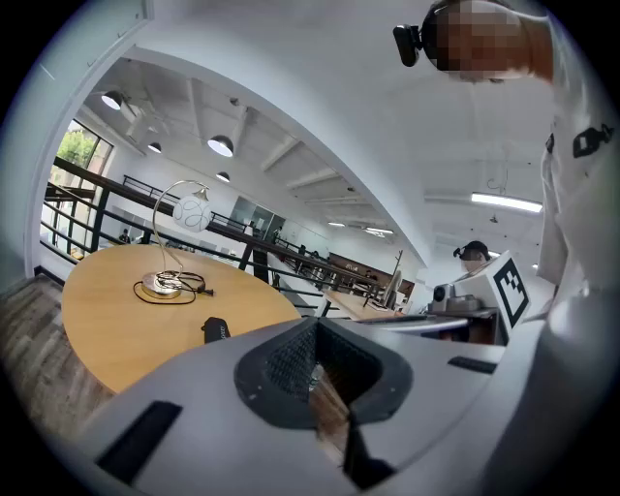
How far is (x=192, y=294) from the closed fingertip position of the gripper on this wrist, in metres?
0.61

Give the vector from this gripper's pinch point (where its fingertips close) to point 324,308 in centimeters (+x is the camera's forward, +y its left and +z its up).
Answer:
(136.1, -11.6, -59.6)

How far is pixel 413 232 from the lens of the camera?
309.9 cm

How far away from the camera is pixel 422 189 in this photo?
9.621ft

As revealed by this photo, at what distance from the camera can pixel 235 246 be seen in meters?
5.87

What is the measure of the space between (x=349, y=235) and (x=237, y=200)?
5.20 meters

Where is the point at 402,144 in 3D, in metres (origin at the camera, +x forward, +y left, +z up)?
(2.040, -1.602, 1.822)

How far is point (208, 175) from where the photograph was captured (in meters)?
4.73

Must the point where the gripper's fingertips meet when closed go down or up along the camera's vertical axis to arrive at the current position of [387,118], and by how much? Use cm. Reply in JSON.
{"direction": "up", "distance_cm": 201.2}

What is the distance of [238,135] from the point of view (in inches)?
136.26

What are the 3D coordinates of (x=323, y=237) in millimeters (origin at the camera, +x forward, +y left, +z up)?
(6588, -489, 421)

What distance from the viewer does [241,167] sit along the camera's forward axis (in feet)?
17.33

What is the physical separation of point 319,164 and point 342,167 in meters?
2.95

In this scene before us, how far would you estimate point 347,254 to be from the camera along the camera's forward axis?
6523 mm

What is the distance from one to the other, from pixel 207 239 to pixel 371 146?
20.522ft

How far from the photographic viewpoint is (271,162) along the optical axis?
187.97 inches

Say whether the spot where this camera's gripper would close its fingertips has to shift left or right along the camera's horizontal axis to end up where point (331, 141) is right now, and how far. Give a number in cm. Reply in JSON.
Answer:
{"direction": "right", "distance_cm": 20.9}

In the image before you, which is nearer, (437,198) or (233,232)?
(233,232)

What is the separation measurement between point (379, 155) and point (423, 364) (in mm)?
2618

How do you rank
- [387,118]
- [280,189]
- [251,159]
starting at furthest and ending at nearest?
1. [280,189]
2. [251,159]
3. [387,118]

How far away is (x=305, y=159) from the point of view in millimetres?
4157

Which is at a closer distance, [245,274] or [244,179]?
[245,274]

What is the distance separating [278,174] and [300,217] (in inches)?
83.79

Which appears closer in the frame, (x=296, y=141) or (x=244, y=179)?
(x=296, y=141)

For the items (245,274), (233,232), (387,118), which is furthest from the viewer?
(387,118)

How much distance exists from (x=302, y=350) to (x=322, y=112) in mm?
1976

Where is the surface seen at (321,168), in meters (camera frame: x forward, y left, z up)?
(4.302, -0.280, 2.512)
